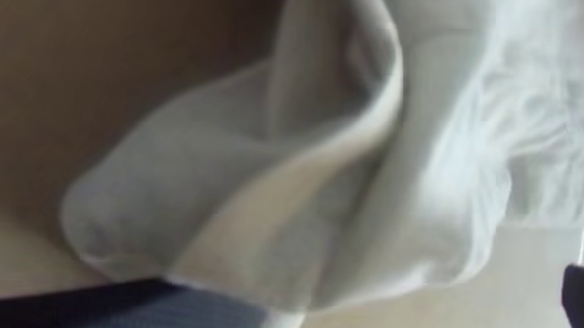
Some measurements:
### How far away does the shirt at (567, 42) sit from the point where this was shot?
Estimated at 17 cm.

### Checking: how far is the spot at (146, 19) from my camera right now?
About 11 cm from the camera.

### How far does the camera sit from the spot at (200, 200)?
8 cm from the camera.

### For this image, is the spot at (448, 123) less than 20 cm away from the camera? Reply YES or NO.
YES.

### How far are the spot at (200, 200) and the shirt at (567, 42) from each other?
Around 16 cm, point to point.

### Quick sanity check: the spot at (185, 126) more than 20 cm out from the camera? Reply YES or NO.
NO.

